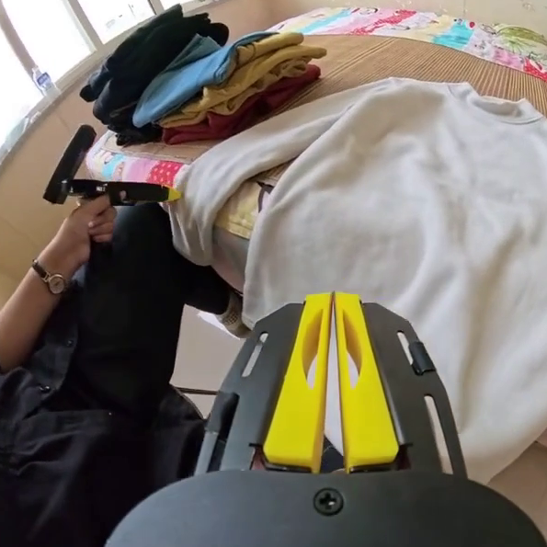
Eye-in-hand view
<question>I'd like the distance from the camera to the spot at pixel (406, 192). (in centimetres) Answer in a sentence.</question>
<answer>Along the camera's viewing axis, the spot at pixel (406, 192) is 28.1 cm out.</answer>
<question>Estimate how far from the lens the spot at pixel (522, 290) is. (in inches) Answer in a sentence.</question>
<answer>The estimated depth of the spot at pixel (522, 290) from the camera is 7.0 in.</answer>
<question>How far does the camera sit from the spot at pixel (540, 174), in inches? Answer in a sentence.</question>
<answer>Measured from the camera, the spot at pixel (540, 174) is 8.8 in away.</answer>
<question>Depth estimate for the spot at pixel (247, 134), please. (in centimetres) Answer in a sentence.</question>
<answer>The spot at pixel (247, 134) is at a depth of 42.8 cm.</answer>
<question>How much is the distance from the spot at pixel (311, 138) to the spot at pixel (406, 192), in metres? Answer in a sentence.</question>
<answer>A string stretched from the spot at pixel (311, 138) to the spot at pixel (406, 192) would measure 0.165 m.</answer>
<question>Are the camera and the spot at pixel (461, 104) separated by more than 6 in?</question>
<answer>Yes.</answer>
